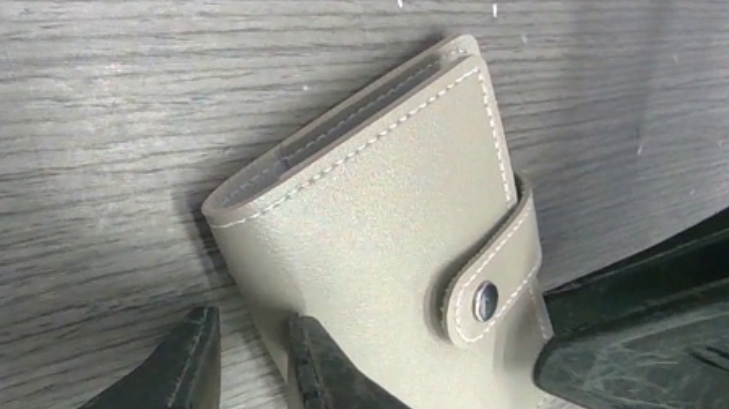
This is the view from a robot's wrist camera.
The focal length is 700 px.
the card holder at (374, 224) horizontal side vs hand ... right
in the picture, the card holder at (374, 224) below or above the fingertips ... above
